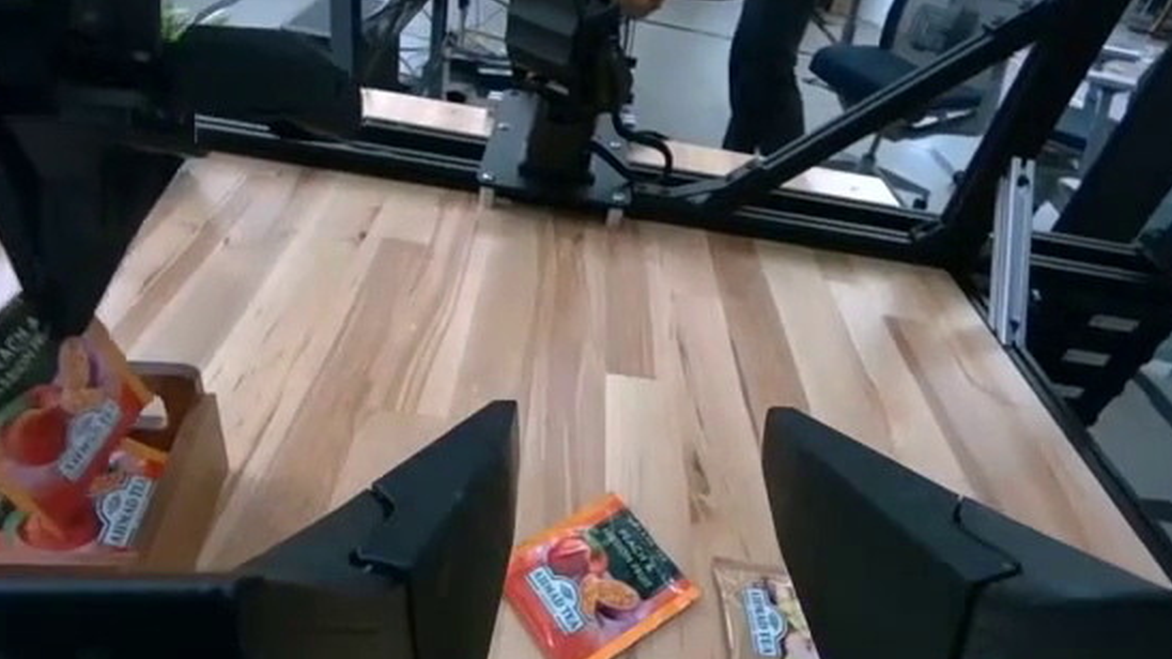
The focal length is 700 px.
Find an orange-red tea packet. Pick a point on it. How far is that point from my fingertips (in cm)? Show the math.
Where the fingertips would meet: at (657, 441), depth ~ 11.0 cm
Orange-red tea packet: at (595, 589), depth ~ 30.7 cm
Forward = object depth - fingertip depth = 30.7 - 11.0 = 19.7 cm
Right of the fingertips ~ -0.9 cm
Down from the fingertips ~ 10.0 cm
Distance = sqrt(forward**2 + right**2 + down**2) = sqrt(19.7**2 + (-0.9)**2 + 10.0**2) = 22.1 cm
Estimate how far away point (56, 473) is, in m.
0.239
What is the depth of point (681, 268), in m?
0.543
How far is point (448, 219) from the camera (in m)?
0.542
